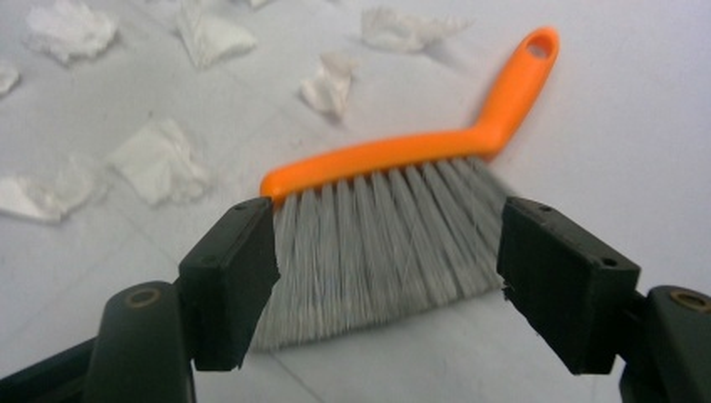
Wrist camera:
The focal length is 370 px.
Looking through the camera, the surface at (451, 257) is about 6.0 in away.
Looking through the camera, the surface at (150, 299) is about 2.6 in away.
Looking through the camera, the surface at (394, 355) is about 5.8 in away.
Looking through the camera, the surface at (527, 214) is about 3.4 in away.
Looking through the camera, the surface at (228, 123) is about 7.6 in away.
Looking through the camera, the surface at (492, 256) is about 6.1 in away.
